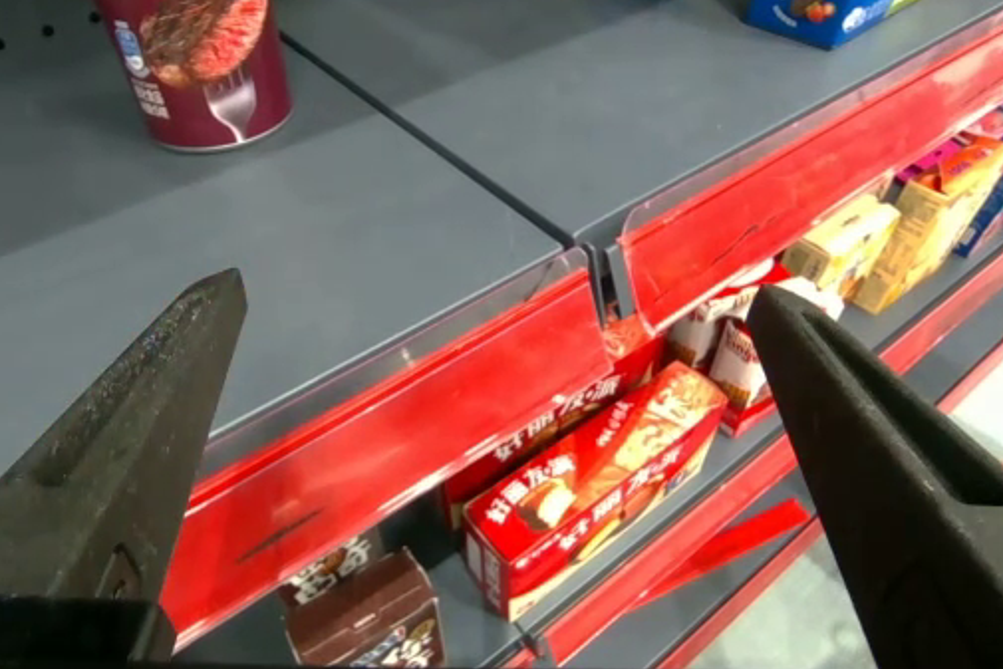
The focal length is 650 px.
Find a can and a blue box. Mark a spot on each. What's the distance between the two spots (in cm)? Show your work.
Can: at (191, 26), depth ~ 24.5 cm
Blue box: at (817, 6), depth ~ 32.4 cm
Difference in the image plane ~ 28.8 cm
Depth difference = 32.4 - 24.5 = 7.9 cm
Distance = sqrt(difference in the image plane**2 + depth difference**2) = sqrt(28.8**2 + 7.9**2) = 29.9 cm
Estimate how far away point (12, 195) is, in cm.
26.2
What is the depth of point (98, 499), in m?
0.075
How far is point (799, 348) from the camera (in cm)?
10.7
